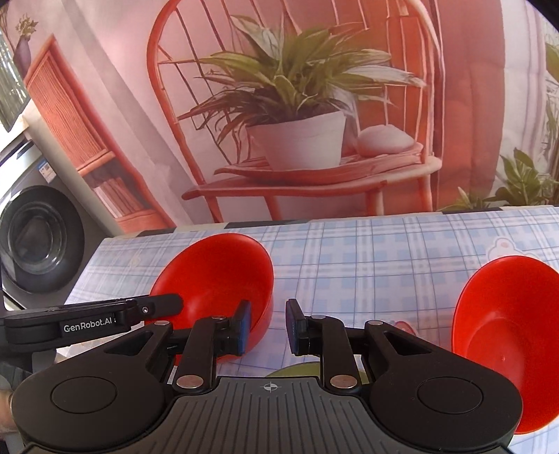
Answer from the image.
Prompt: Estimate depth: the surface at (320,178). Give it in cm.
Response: 38.8 centimeters.

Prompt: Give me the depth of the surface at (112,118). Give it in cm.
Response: 36.1 centimeters.

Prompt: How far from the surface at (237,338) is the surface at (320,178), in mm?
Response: 341 millimeters.

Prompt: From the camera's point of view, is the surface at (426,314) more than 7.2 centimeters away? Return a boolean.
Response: True

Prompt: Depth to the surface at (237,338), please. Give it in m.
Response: 0.089 meters.

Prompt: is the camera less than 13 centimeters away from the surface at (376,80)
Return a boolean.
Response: False

